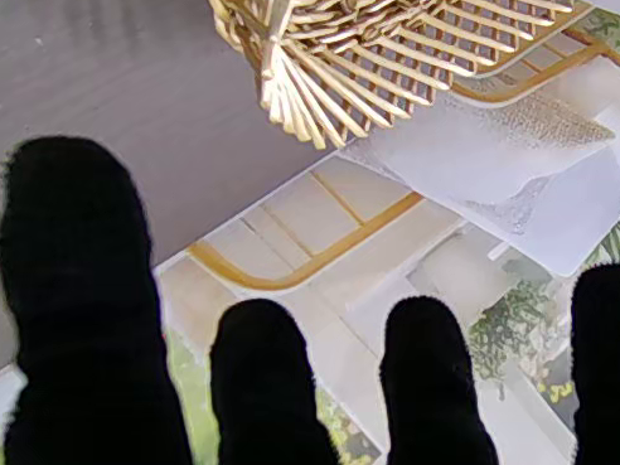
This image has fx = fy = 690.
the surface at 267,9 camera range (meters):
0.199
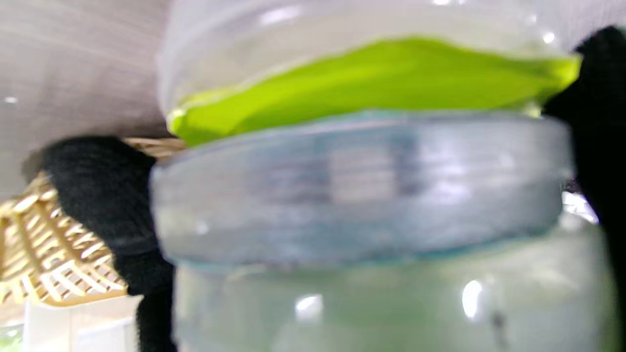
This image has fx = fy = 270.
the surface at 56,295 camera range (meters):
0.193
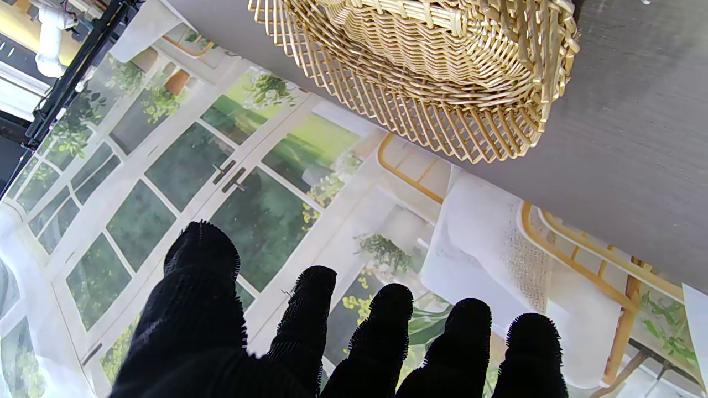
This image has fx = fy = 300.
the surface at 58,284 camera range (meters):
0.812
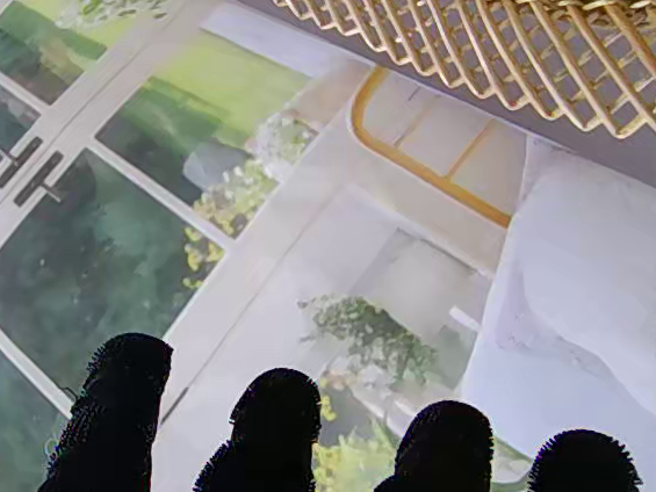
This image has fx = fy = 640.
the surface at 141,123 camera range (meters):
0.656
